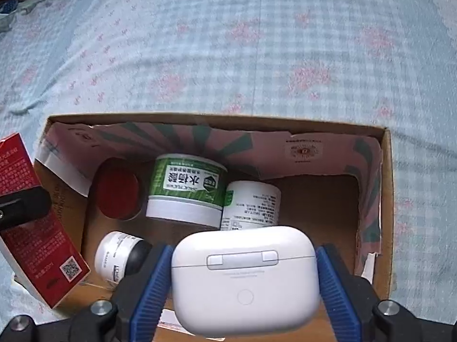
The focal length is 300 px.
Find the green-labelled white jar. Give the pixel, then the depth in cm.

column 189, row 192, 23.1 cm

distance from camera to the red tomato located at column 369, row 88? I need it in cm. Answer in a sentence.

No red tomato in view, so I can't say.

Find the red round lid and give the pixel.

column 117, row 192

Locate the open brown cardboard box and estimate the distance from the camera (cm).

column 385, row 213, 16.4 cm

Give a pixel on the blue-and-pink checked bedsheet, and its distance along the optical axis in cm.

column 290, row 41, 31.9 cm

